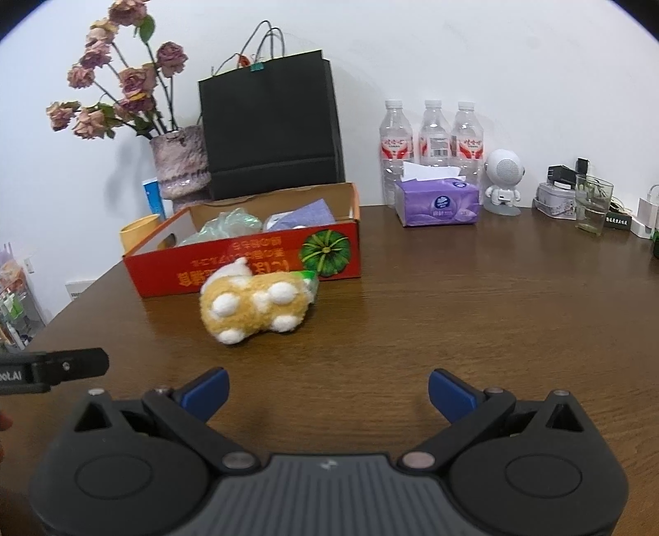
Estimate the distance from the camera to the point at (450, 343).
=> 254 millimeters
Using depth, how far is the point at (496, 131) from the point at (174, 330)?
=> 695 millimeters
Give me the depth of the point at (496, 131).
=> 515 millimeters
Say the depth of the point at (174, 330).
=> 321 millimeters
